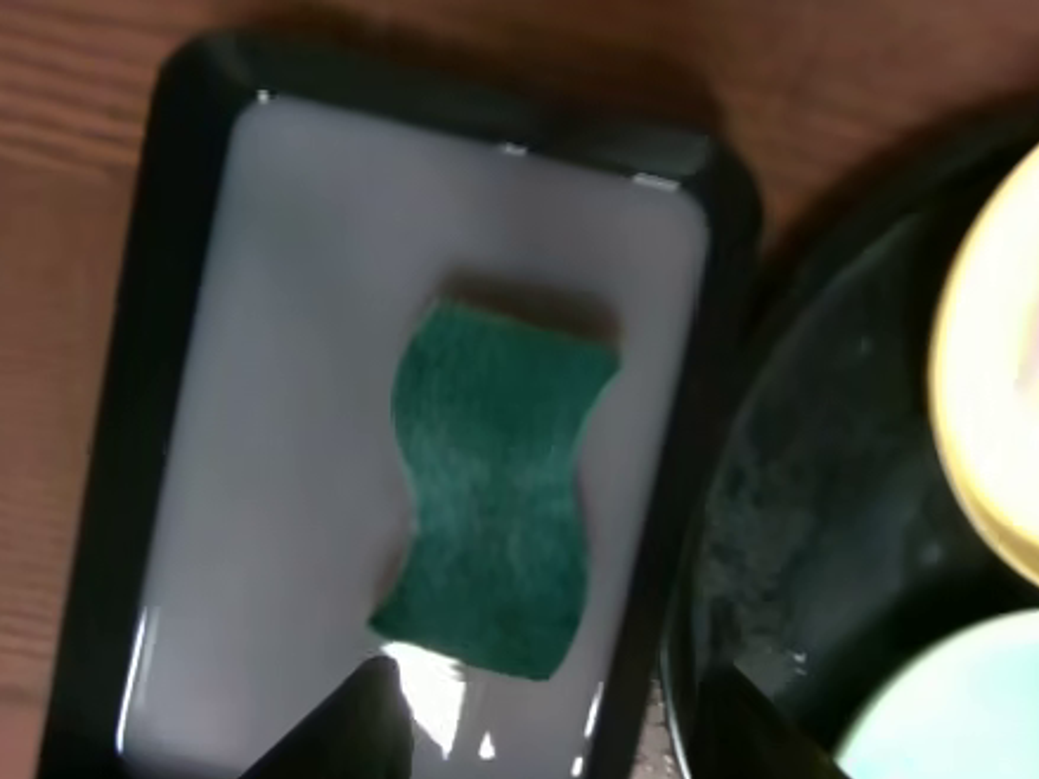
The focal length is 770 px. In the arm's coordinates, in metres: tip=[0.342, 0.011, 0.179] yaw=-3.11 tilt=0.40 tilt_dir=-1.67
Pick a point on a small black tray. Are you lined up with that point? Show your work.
Small black tray: at (150, 353)
Spot straight below the gripper: (521, 504)
Gap right in the image ≈ -0.121 m
Gap up in the image ≈ 0.048 m
Image right, in the arm's axes = (cos(yaw), sin(yaw)) = (cos(-3.11), sin(-3.11)) = (-1.000, -0.032)
Image up, in the arm's axes = (-sin(yaw), cos(yaw)) = (0.032, -1.000)
Move = gap right × image right + gap up × image up = -0.121 × (-1.000, -0.032) + 0.048 × (0.032, -1.000) = (0.123, -0.044) m
Goal = tip + move = (0.342, 0.011) + (0.123, -0.044) = (0.465, -0.033) m
Length of the move = √(0.123² + (-0.044)²) = 0.131 m
Lined up (within 0.02 m)? 0.131 ≥ 0.02, so no
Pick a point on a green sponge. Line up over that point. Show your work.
Green sponge: at (498, 486)
Spot straight below the gripper: (521, 504)
Gap right in the image ≈ -0.008 m
Gap up in the image ≈ 0.006 m
Image right, in the arm's axes = (cos(yaw), sin(yaw)) = (cos(-3.11), sin(-3.11)) = (-1.000, -0.032)
Image up, in the arm's axes = (-sin(yaw), cos(yaw)) = (0.032, -1.000)
Move = gap right × image right + gap up × image up = -0.008 × (-1.000, -0.032) + 0.006 × (0.032, -1.000) = (0.008, -0.006) m
Goal = tip + move = (0.342, 0.011) + (0.008, -0.006) = (0.350, 0.005) m
Length of the move = √(0.008² + (-0.006)²) = 0.010 m
Lined up before moving (within 0.02 m)? 0.010 < 0.02, so yes
